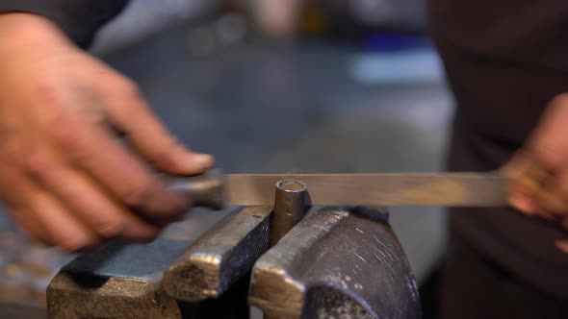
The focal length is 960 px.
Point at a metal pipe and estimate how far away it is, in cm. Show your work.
Position in the image: (287, 208)
Edges: (271, 246), (296, 181)
Size in pixels = √((296 − 271)² + (246 − 181)²) = 70 px
Actual size ≈ 4.8 cm
Distance = focal length × actual size ÷ size in pixels = 960 × 4.8 ÷ 70 = 65.8 cm
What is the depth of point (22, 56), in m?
0.648
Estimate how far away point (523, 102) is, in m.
0.893
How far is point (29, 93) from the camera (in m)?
0.629
